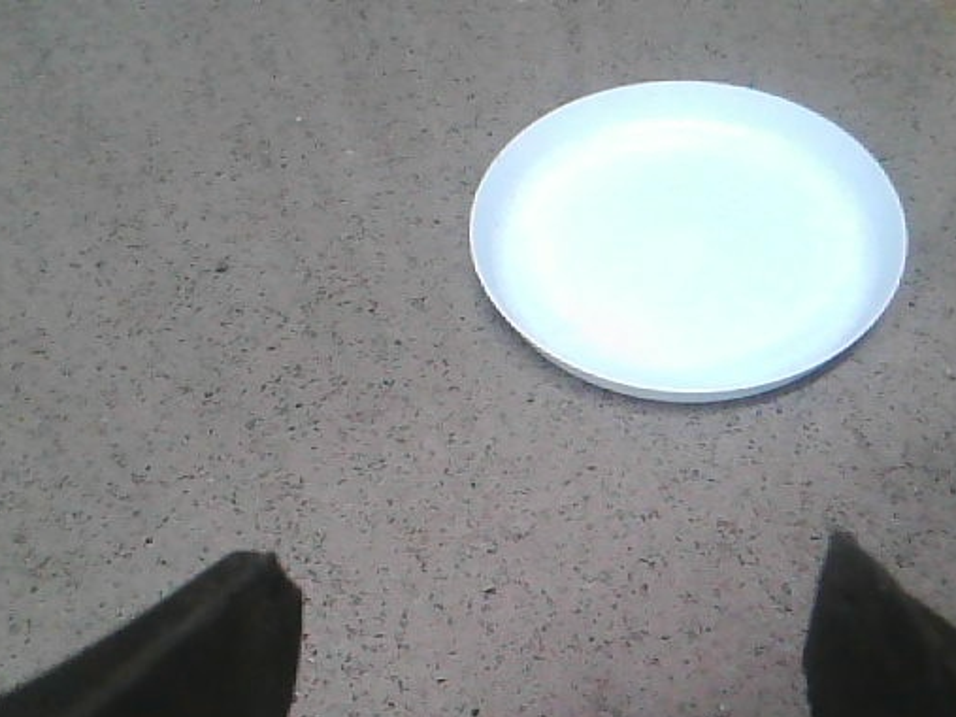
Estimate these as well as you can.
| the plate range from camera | 0.41m |
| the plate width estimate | 0.18m |
